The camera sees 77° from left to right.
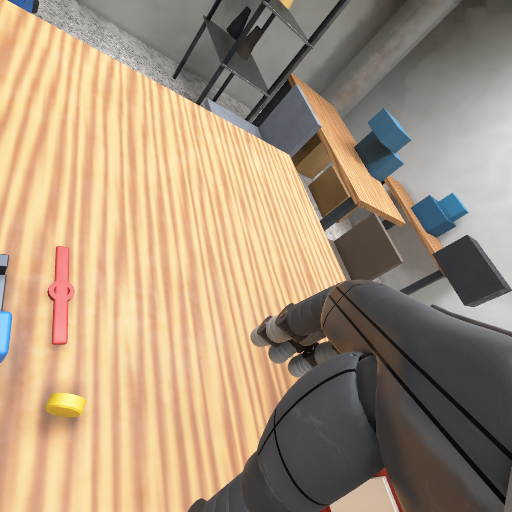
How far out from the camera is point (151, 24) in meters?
2.80

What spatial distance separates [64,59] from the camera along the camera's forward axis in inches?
32.12

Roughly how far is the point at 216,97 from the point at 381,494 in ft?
10.99

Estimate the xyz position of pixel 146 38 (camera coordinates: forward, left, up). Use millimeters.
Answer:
(2884, 981, 1949)

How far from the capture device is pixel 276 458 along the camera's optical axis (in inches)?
2.96

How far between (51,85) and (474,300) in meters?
2.66

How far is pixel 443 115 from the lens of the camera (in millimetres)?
3291

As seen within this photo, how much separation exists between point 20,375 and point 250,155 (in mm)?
1009

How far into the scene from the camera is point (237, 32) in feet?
8.38

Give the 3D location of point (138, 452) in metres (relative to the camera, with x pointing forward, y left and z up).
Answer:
(0.455, 0.166, -0.278)

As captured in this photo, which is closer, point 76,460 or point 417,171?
point 76,460

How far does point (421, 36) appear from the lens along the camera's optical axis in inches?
118.11

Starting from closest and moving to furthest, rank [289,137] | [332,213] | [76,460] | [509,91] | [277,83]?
[76,460]
[289,137]
[332,213]
[277,83]
[509,91]

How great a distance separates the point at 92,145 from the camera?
71.8 centimetres

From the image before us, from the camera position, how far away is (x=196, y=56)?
3.12m

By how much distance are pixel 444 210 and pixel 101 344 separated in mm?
3200

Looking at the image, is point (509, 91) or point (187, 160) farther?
point (509, 91)

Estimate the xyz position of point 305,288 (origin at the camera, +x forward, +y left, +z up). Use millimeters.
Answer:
(969, -149, -98)

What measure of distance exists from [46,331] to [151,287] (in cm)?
19.1

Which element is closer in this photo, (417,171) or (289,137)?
(289,137)

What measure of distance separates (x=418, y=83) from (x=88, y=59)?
12.257ft

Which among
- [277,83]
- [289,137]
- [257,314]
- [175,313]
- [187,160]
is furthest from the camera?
[277,83]

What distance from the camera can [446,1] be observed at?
2.79m
